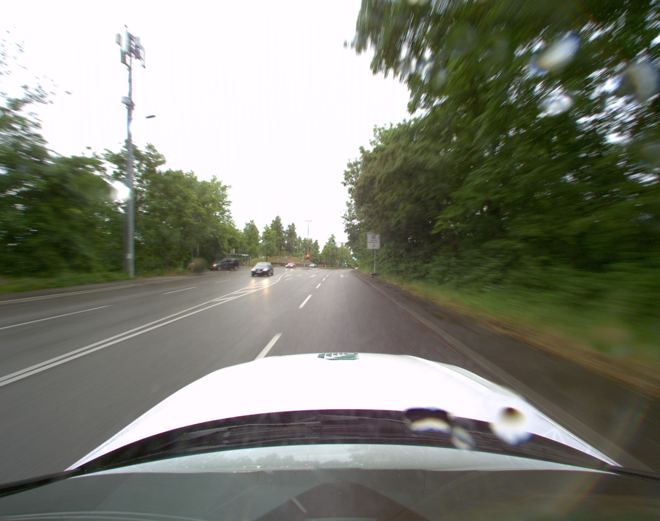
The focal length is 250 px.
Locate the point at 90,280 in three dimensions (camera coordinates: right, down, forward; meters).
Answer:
(-14.35, 1.26, 14.52)

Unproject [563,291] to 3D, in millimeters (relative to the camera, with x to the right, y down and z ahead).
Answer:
(5537, 785, 5981)

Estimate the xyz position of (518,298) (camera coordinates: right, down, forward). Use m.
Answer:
(4.54, 0.96, 6.08)

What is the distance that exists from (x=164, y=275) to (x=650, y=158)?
88.9 ft

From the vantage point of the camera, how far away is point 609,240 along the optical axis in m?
6.52

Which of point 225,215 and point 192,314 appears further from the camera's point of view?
point 225,215

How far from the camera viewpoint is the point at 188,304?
8545 millimetres

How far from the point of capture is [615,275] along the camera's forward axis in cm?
502

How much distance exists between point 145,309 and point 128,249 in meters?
13.6

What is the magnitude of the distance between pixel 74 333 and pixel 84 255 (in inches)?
598

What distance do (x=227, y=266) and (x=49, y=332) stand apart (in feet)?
112

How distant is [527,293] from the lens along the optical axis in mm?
6215

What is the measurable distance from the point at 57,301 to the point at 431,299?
13.9 metres

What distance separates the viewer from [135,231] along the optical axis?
62.0ft

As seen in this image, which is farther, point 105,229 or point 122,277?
point 105,229

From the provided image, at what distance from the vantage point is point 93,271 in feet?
53.6

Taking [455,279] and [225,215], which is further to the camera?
[225,215]

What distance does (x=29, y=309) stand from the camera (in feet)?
25.2

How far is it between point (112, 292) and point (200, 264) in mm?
28924

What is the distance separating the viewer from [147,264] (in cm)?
2140

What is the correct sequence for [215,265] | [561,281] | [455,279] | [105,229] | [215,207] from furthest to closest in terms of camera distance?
[215,265] → [215,207] → [105,229] → [455,279] → [561,281]

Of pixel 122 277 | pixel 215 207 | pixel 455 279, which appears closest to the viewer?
pixel 455 279

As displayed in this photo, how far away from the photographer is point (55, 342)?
460 cm
